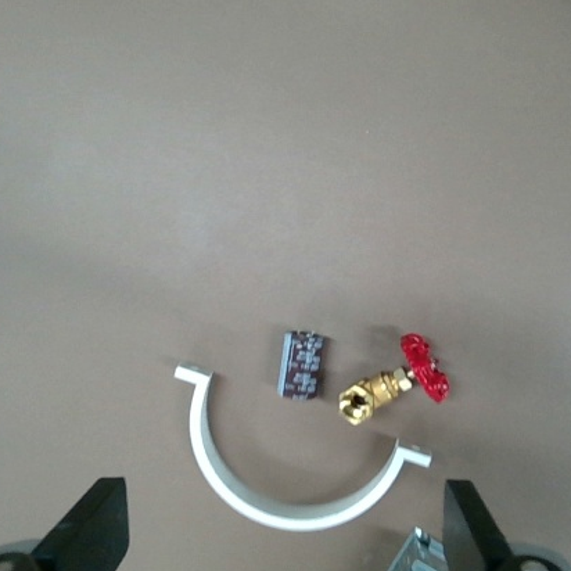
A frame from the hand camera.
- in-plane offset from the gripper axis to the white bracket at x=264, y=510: 32 millimeters left / 115 millimeters down.
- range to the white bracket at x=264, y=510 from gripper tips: 262 millimeters.
